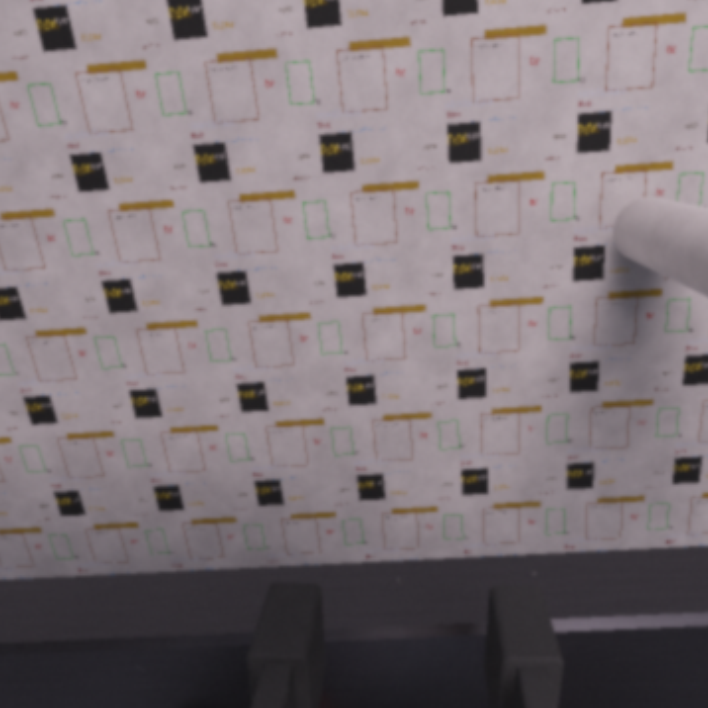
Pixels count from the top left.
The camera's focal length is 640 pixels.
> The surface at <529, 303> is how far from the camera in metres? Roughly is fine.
0.98 m
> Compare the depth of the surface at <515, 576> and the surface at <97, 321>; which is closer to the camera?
The surface at <515, 576>
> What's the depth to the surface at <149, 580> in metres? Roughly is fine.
0.17 m
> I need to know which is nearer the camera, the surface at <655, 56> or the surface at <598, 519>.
The surface at <655, 56>
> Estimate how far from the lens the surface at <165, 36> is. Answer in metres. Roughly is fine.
0.92 m
